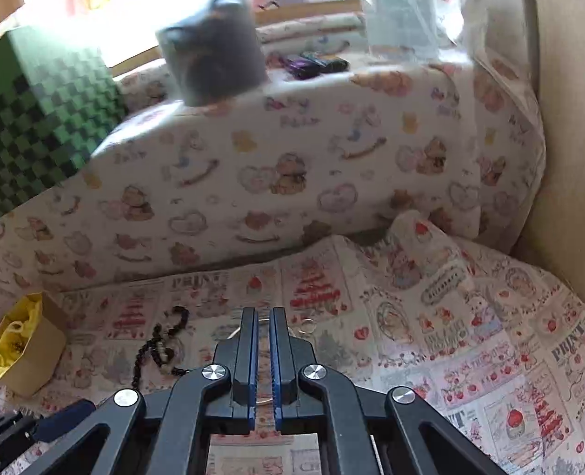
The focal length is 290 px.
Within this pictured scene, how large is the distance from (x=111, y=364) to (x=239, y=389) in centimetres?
20.5

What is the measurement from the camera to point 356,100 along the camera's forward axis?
19.0 cm

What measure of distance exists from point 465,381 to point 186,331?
220 millimetres

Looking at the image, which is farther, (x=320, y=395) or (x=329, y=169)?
(x=329, y=169)

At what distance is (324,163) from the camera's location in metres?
0.23

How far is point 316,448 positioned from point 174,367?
12.4 cm

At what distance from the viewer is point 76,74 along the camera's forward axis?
16.2cm

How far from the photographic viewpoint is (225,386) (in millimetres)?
73

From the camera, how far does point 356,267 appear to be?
8.78 inches

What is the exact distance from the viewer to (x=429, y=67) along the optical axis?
185 millimetres

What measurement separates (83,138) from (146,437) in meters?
0.22

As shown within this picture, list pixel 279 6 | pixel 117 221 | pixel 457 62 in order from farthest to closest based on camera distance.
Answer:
pixel 279 6
pixel 117 221
pixel 457 62

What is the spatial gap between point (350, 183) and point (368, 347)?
0.14 meters

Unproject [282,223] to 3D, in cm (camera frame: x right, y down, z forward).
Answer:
(-0.9, -1.2, 26.0)

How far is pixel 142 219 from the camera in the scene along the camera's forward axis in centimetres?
23.2

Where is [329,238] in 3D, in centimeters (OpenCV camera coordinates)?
(3.3, 0.1, 25.2)

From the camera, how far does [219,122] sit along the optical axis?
0.19 meters

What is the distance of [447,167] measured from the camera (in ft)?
0.77

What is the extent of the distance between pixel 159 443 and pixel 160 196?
0.21 m

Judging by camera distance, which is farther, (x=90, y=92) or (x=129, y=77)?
(x=129, y=77)

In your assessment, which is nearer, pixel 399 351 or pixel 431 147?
pixel 399 351

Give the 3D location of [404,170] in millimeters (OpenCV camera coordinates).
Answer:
(101, -59, 237)

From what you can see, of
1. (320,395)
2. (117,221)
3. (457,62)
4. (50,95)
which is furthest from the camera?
(117,221)
